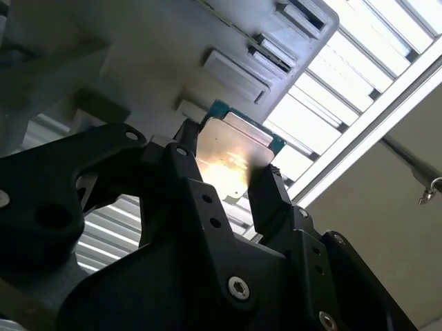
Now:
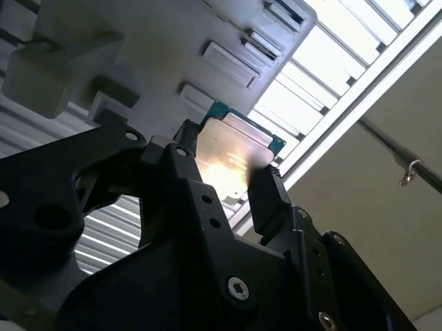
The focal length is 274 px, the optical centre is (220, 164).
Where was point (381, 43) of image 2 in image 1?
[412, 51]
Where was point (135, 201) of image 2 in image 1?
[128, 225]
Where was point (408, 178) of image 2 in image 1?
[429, 195]
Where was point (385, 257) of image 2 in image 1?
[391, 265]
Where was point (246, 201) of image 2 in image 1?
[251, 226]
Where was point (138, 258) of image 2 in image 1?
on the gripper
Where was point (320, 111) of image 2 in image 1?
[337, 128]
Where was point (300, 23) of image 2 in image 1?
[320, 29]
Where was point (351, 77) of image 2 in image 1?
[375, 90]
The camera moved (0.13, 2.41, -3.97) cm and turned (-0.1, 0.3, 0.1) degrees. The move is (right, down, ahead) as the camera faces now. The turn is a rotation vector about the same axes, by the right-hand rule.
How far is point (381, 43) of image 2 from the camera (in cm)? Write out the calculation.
Match in image 1: (412, 51)
Lens distortion: small
Corrected for the turn = (412, 51) rotated by (0.1, -0.3, -0.1) degrees = (410, 51)
Disparity in x = 410 - 381 = 29 px
Pixels from centre = 410 - 220 = 190 px
Depth = (focal length * move right - pixels from centre * move ahead) / disparity = (274 * 0.13 - 190 * (-3.97)) / 29 = (35.62 - (-754.3)) / 29 = 789.92 / 29 = 27.2 cm
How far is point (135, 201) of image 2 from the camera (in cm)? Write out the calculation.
Match in image 1: (128, 225)
Lens distortion: small
Corrected for the turn = (128, 225) rotated by (0.1, -0.3, -0.1) degrees = (127, 225)
Disparity in y = 225 - 201 = 24 px
Pixels from centre = 225 - 164 = 61 px
Depth = (focal length * move down - pixels from centre * move ahead) / disparity = (274 * 2.41 - 61 * (-3.97)) / 24 = (660.34 - (-242.17)) / 24 = 902.51 / 24 = 37.6 cm
